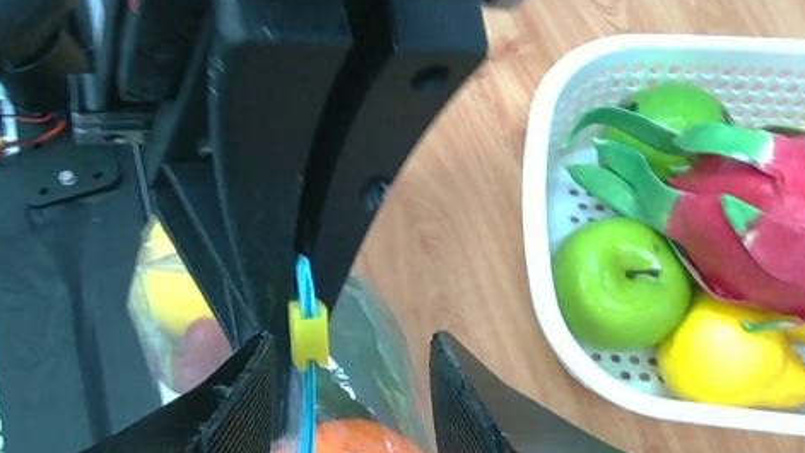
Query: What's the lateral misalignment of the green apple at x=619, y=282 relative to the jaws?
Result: right by 14.8 cm
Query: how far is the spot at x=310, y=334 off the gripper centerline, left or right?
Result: left by 1.0 cm
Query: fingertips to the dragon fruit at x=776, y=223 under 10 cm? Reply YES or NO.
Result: NO
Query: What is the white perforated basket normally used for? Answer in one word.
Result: Storage
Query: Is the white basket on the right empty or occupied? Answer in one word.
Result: Occupied
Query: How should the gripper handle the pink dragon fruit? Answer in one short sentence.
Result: Grip its rounded body gently and avoid pulling on the green leafy tips.
